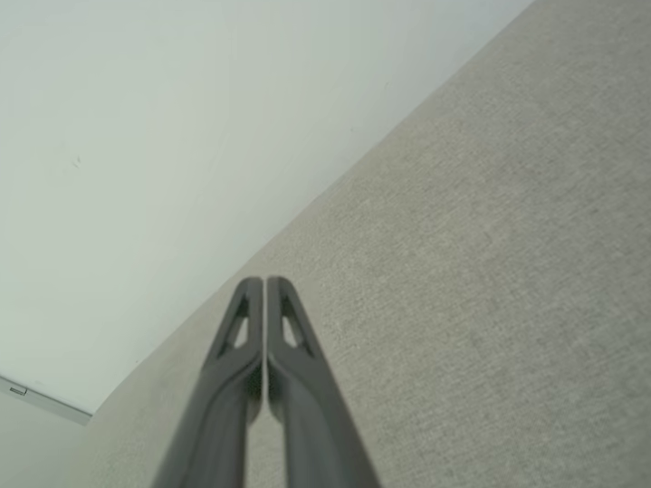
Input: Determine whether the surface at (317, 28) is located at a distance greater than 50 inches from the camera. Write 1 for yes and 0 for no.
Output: 0
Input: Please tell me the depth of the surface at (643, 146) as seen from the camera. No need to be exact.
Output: The range from the camera to the surface at (643, 146) is 23 centimetres.
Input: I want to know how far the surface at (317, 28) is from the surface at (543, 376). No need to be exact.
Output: A straight line from the surface at (317, 28) to the surface at (543, 376) would be 51 centimetres long.
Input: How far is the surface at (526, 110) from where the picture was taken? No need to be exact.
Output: From the viewpoint of this photo, the surface at (526, 110) is 31 centimetres away.
